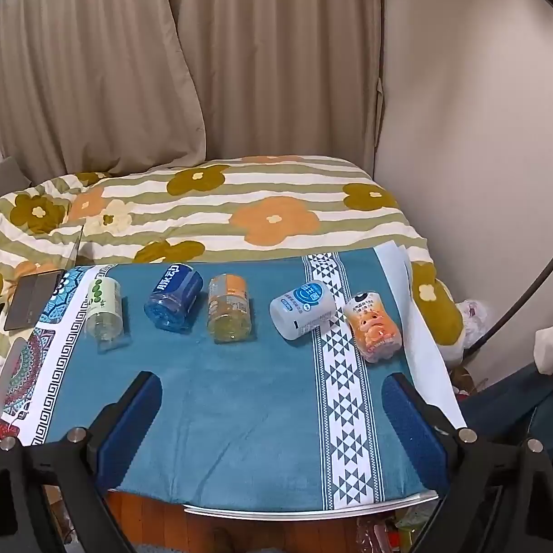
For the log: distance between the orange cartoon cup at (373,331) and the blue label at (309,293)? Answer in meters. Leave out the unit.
0.097
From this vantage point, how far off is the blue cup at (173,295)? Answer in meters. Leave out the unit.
0.375
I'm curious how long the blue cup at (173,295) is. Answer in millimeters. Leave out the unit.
102
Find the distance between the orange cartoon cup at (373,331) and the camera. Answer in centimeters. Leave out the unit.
32.9
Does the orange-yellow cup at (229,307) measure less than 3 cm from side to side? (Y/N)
N
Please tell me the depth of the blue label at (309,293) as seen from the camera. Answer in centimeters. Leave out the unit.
36.5
